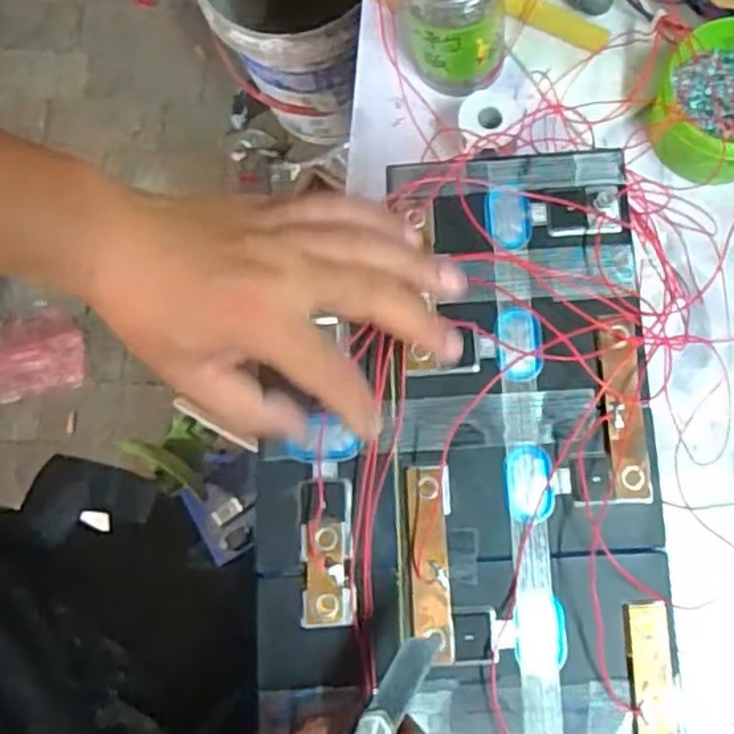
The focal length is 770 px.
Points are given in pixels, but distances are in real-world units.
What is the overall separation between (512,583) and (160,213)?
26.5cm

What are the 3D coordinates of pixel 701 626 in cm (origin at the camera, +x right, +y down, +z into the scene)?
(26.6, 20.5, 58.7)

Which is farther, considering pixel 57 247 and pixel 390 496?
pixel 390 496

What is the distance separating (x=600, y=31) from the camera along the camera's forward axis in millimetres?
697

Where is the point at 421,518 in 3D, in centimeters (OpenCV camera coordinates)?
(3.2, 8.5, 43.3)

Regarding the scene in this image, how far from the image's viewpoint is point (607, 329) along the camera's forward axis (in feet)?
1.402

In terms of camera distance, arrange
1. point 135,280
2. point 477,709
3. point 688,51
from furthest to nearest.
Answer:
point 688,51
point 477,709
point 135,280

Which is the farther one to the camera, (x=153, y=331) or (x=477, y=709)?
(x=477, y=709)

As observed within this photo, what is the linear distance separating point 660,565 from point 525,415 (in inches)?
4.35

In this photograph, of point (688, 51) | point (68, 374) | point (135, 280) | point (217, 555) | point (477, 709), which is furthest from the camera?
point (68, 374)

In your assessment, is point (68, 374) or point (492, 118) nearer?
point (492, 118)

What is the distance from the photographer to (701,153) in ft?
1.958

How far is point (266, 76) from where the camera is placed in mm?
1295

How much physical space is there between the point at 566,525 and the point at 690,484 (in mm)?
234

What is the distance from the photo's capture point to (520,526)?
1.402 ft

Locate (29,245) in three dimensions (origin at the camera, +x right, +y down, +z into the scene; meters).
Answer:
(-0.150, -0.056, 0.371)

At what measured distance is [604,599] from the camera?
41.2cm

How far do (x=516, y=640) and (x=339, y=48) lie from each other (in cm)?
101.4

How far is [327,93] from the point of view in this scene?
51.04 inches

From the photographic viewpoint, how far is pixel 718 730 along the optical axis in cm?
57.5

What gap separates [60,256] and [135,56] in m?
1.411

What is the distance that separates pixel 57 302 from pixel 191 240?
1.269m

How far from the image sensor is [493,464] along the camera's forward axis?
0.437 metres
